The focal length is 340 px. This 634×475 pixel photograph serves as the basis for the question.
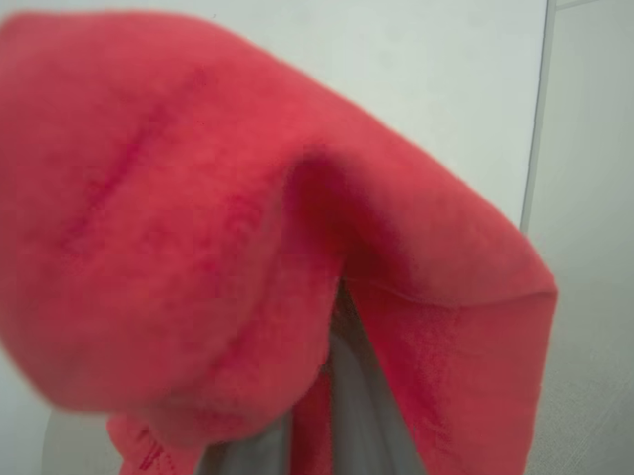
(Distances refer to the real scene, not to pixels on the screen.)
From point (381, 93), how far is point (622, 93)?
61.4cm

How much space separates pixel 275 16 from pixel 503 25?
2.098 ft

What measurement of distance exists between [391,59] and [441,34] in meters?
0.159

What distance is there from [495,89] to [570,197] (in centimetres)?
36.5

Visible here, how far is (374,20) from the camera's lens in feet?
2.240

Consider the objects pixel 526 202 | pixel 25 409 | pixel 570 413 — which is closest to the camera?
pixel 570 413

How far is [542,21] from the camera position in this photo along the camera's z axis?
0.934 m

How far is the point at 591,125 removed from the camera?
0.835 m

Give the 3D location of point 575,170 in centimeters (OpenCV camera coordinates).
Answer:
(70.5, -18.5, 87.8)

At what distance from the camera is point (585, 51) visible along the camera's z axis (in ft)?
2.754

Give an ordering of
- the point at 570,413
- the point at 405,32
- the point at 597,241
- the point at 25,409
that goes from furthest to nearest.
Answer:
the point at 597,241, the point at 405,32, the point at 25,409, the point at 570,413

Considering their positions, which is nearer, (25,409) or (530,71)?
(25,409)

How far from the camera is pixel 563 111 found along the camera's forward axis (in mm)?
889

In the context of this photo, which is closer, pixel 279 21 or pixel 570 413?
pixel 570 413

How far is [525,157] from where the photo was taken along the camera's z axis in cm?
105.2

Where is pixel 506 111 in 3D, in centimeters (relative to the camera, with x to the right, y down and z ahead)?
(54.8, -36.7, 95.9)

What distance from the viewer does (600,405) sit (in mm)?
369

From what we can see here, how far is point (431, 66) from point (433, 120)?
12.0cm

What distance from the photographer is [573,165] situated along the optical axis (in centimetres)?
88.3

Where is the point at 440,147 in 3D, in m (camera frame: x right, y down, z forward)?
(0.315, -0.231, 0.855)

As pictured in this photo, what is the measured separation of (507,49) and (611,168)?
41.1 cm

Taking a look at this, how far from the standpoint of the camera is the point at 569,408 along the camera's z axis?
1.173 feet

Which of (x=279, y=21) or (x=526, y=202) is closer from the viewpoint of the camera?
(x=279, y=21)
